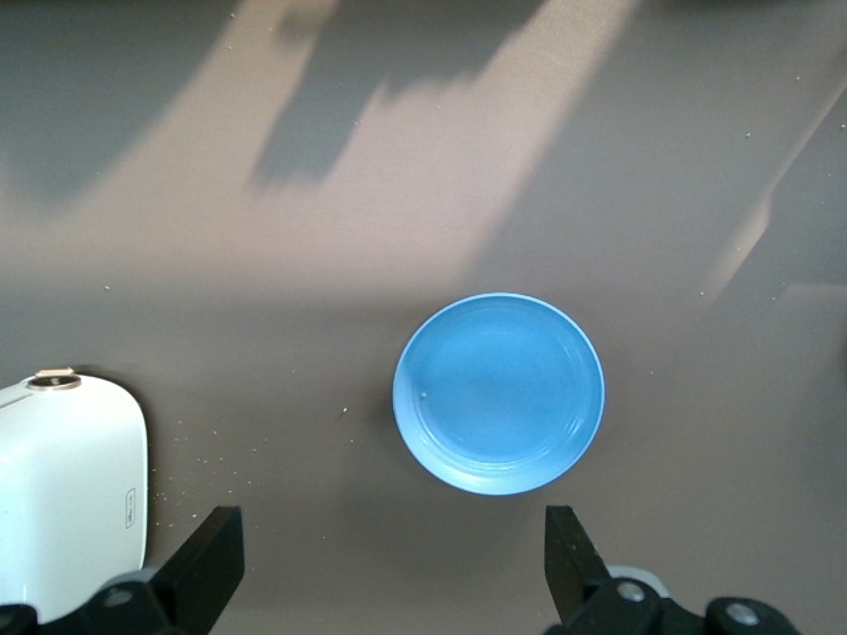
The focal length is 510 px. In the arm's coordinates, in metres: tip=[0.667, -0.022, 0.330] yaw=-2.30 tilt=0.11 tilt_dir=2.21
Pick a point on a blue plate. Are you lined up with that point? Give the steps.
Blue plate: pixel (498, 377)
Going straight down, the gripper lands at: (424, 324)
Offset right in the picture ≈ 0.071 m
Offset up in the picture ≈ -0.057 m
Picture right, in the arm's axes = (cos(yaw), sin(yaw)) = (cos(-2.30), sin(-2.30)) = (-0.666, -0.746)
Picture up, in the arm's axes = (-sin(yaw), cos(yaw)) = (0.746, -0.666)
Move = offset right × picture right + offset up × picture up = 0.071 × (-0.666, -0.746) + (-0.057) × (0.746, -0.666) = (-0.090, -0.015) m
New position = tip + move = (0.667, -0.022) + (-0.090, -0.015) = (0.577, -0.037) m
Distance to move = √((-0.090)² + (-0.015)²) = 0.091 m
Lined up (within 0.02 m)? 0.091 ≥ 0.02, so no
